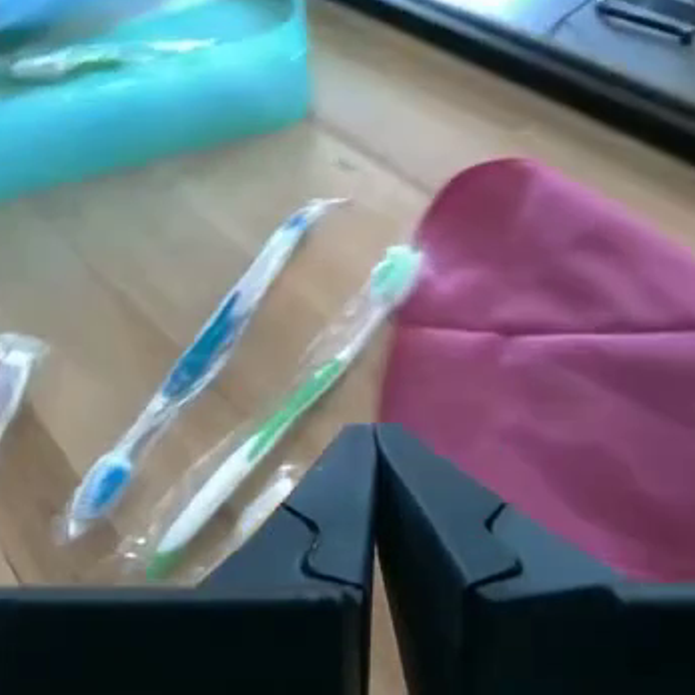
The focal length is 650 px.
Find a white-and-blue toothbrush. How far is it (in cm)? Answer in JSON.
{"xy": [109, 477], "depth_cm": 27.8}
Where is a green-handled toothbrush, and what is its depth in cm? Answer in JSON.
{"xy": [393, 277], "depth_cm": 30.5}
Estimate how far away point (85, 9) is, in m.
0.494
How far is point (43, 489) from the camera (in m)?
0.295
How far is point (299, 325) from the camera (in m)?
0.317
